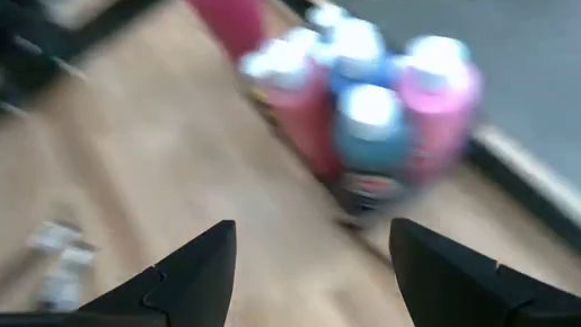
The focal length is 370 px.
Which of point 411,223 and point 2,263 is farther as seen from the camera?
point 2,263

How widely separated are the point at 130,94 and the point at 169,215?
217 millimetres

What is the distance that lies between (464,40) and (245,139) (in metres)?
1.323

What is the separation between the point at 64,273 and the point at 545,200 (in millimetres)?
510

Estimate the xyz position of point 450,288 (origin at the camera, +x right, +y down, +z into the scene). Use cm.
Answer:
(3.3, 2.6, 7.4)

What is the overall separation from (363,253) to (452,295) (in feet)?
0.924

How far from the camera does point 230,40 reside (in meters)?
0.410

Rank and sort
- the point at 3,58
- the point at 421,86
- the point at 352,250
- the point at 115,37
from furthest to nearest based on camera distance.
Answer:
the point at 115,37, the point at 3,58, the point at 352,250, the point at 421,86

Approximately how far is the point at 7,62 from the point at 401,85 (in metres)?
0.571

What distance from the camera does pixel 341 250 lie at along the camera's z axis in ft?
1.159

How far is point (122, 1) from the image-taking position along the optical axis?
2.016 feet

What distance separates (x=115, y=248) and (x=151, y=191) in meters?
0.078

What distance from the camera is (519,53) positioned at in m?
1.355

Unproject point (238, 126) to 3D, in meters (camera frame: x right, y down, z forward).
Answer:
(-0.064, -0.045, 0.452)

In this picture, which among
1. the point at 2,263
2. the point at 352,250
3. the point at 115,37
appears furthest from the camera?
the point at 115,37

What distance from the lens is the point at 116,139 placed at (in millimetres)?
498

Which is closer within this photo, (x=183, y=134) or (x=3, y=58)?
(x=183, y=134)

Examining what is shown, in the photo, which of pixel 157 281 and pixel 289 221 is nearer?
pixel 157 281

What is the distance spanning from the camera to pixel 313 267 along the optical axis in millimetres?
353

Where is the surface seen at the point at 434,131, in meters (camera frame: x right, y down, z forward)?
(0.100, -0.022, 0.255)

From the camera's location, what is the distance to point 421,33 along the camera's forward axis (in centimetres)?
151.2

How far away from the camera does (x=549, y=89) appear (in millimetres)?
1263

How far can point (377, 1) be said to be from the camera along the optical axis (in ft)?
5.433
